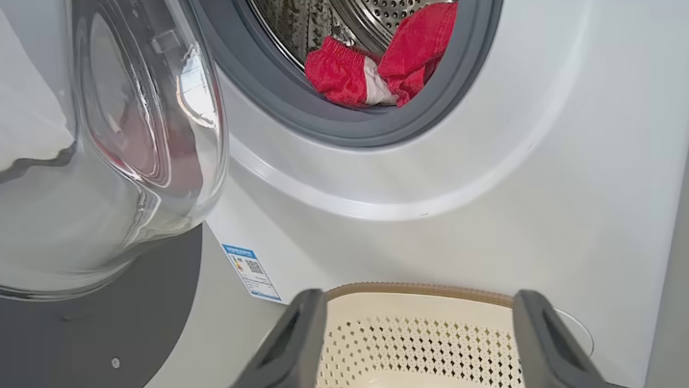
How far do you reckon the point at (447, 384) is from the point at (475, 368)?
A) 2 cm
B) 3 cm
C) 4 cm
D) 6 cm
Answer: C) 4 cm
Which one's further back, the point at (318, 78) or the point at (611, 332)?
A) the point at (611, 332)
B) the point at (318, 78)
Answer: B) the point at (318, 78)
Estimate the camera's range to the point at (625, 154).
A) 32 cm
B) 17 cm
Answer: A) 32 cm
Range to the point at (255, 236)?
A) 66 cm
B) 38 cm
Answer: A) 66 cm
